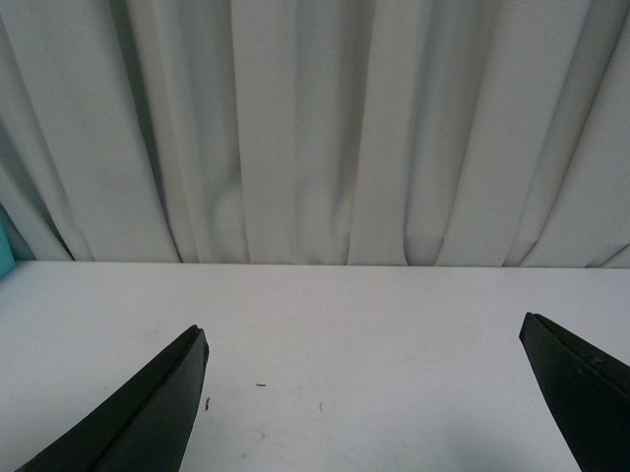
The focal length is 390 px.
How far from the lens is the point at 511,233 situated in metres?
0.526

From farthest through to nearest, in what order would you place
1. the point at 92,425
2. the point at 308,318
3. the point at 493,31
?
the point at 308,318 > the point at 493,31 > the point at 92,425

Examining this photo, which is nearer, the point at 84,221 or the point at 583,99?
the point at 583,99

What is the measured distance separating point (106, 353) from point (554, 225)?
0.579m

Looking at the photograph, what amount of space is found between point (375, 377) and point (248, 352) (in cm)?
14.3

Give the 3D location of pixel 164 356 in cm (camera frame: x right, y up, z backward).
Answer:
(-3.4, -2.6, -8.7)

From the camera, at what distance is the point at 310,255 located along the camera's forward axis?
22.58 inches

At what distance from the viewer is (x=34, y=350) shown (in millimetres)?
444

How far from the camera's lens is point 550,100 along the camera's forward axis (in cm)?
41.2

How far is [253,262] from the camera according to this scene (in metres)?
0.583

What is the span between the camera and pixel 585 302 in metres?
0.513

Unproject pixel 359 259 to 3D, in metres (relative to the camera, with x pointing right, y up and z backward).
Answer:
(0.065, -0.027, -0.572)

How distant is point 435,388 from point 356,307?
145mm

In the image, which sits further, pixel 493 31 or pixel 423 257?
pixel 423 257

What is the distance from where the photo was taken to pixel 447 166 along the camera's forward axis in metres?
0.487

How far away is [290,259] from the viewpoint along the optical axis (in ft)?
1.895

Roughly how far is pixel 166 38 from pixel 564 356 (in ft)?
1.428

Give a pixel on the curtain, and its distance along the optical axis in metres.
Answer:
(315,128), 0.449 metres
